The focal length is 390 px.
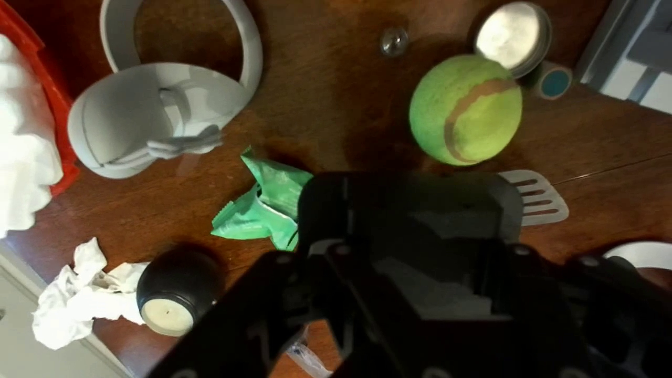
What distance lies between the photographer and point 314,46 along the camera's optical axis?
0.816ft

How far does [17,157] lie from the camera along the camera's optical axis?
217mm

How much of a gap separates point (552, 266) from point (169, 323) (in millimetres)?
284

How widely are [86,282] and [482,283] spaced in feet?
1.129

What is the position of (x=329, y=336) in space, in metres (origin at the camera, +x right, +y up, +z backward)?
(-0.009, -0.140, -0.367)

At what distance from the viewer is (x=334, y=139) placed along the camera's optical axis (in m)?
0.281

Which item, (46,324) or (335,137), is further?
(46,324)

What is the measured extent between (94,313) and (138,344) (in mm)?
77

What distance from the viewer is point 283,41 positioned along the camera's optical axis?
0.248 m

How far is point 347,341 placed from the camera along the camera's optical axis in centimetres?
10.6

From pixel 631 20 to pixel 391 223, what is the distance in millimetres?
184

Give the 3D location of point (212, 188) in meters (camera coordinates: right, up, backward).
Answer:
(-0.102, 0.002, -0.309)

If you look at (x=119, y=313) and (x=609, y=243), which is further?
(x=119, y=313)

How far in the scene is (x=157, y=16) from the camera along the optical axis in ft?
0.797

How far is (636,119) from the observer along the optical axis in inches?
10.34

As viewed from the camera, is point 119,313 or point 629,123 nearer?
point 629,123

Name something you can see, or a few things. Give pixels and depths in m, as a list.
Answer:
- tennis ball (467,110): 0.192 m
- black jar (178,292): 0.294 m
- green wrapper (262,210): 0.272 m

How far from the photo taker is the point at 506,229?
143mm
